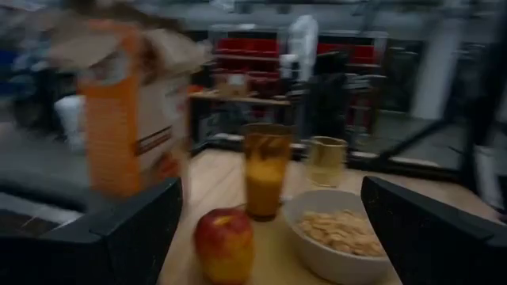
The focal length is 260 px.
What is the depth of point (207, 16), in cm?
509.2
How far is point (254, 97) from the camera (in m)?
3.010
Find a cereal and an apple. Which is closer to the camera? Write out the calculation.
Cereal: at (341, 230), depth ≈ 34.0 cm
Apple: at (224, 232), depth ≈ 27.7 cm
Depths: 27.7 < 34.0
Closer to the camera: apple
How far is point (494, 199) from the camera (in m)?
0.578
